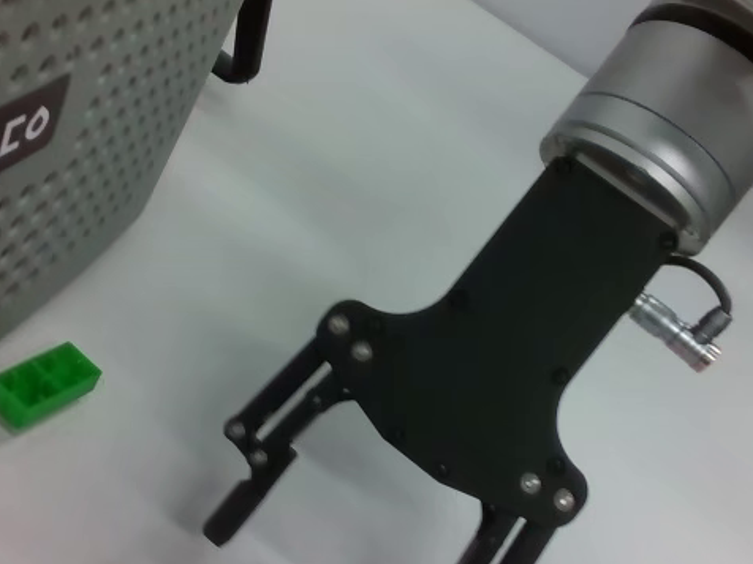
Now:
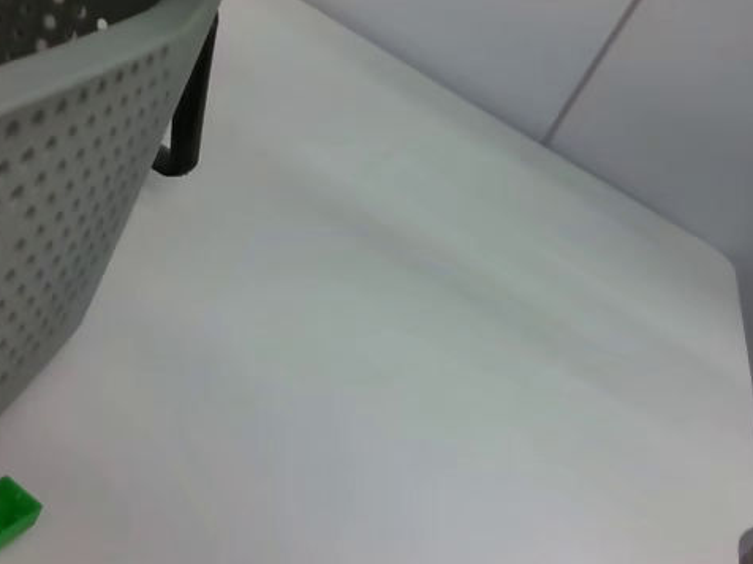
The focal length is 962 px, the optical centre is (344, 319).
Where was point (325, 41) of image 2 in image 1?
out of view
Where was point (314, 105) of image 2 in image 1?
[375, 30]
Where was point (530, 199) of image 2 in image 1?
hidden
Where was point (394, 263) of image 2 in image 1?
[448, 187]
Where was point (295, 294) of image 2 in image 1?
[348, 207]
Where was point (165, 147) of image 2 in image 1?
[226, 53]
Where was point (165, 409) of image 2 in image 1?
[219, 301]
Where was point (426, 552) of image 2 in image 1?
hidden
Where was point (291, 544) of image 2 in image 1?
[335, 434]
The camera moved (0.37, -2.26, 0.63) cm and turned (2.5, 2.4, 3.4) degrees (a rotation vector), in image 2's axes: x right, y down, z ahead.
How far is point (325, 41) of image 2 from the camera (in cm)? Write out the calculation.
In image 1: out of view, so can't triangulate
Depth by eye ≈ 82.5 cm
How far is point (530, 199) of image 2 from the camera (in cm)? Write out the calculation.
In image 1: hidden, so can't triangulate
Depth by eye ≈ 74.8 cm
